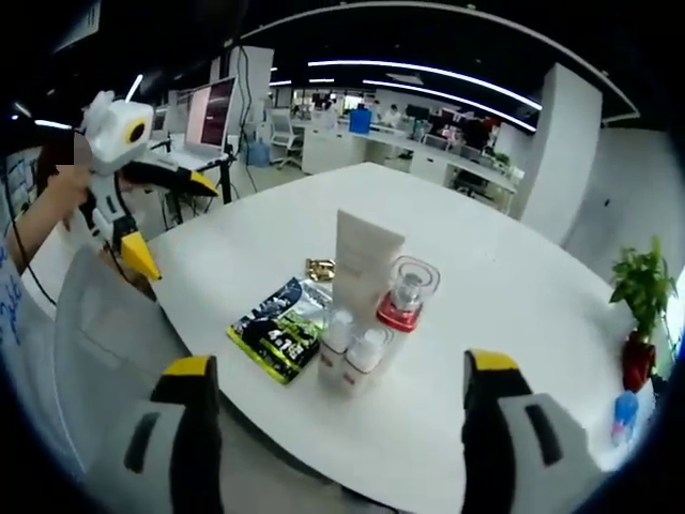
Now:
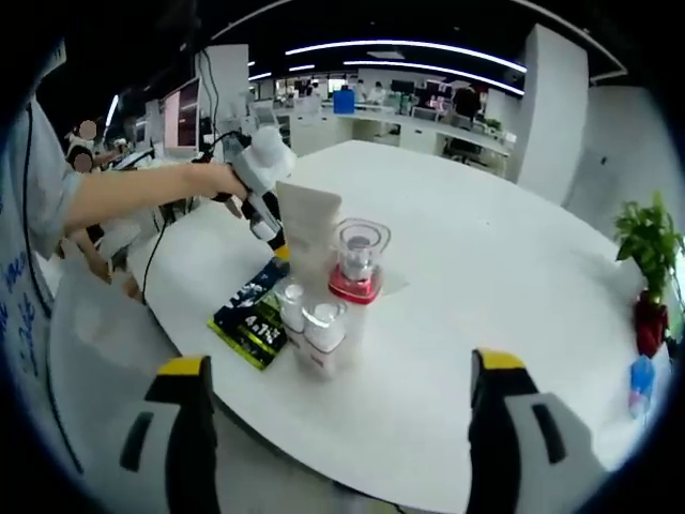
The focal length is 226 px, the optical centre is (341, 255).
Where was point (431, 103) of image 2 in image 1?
[444, 132]
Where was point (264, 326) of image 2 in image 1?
[288, 341]
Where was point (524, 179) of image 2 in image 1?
[528, 216]
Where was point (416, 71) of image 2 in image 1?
[433, 98]
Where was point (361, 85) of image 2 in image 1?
[376, 105]
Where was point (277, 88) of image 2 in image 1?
[295, 97]
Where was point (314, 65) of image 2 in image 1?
[333, 80]
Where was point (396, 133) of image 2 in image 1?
[406, 157]
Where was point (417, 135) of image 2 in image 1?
[429, 163]
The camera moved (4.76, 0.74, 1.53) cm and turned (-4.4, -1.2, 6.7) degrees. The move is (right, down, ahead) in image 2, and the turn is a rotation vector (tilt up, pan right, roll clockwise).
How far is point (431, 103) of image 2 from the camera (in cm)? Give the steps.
Same point in image 1: (444, 132)
Lens distortion: too large to triangulate
Depth by eye ~ 320.7 cm
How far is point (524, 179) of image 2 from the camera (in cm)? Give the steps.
Same point in image 1: (528, 216)
Lens distortion: too large to triangulate
Depth by eye ~ 175.6 cm
